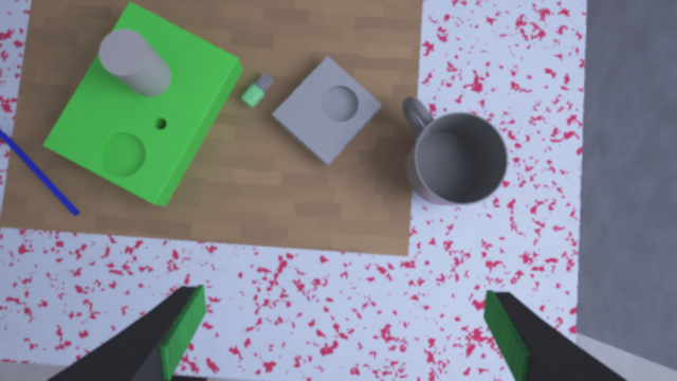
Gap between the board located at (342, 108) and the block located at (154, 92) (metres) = 0.048
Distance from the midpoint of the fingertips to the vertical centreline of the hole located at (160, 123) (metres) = 0.187
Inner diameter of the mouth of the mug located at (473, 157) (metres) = 0.074
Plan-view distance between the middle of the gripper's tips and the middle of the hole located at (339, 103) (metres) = 0.138
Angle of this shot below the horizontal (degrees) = 84
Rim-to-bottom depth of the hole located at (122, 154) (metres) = 0.005
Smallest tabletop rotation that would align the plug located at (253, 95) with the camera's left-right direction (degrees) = 50
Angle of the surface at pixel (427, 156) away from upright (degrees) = 90
